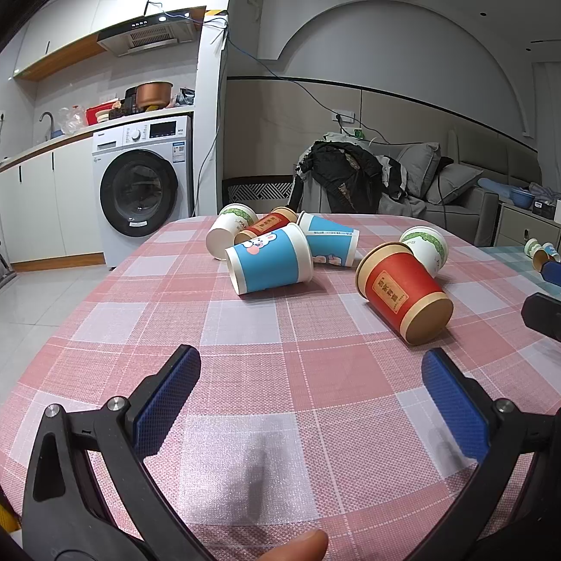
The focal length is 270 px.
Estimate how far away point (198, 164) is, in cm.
126.7
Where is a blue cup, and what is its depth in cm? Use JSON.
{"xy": [273, 260], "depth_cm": 27.6}
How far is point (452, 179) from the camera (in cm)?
162.4
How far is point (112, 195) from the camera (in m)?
1.129
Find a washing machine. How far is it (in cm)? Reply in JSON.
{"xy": [143, 160], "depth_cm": 110.8}
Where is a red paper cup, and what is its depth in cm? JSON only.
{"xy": [393, 279], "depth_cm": 22.8}
